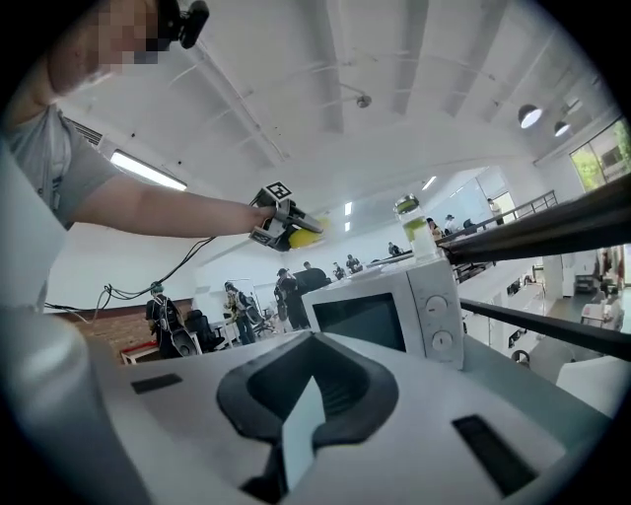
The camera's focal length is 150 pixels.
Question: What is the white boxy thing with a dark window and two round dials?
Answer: A microwave oven.

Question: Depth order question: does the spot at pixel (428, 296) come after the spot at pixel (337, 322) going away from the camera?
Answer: No

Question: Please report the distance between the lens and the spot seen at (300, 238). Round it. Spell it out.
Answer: Fifteen inches

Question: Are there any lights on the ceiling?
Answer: Yes, there are several.

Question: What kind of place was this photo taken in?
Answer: It's a large, bright indoor space with white walls and a high white ceiling.

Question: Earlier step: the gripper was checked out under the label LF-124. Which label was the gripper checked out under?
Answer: LF-124

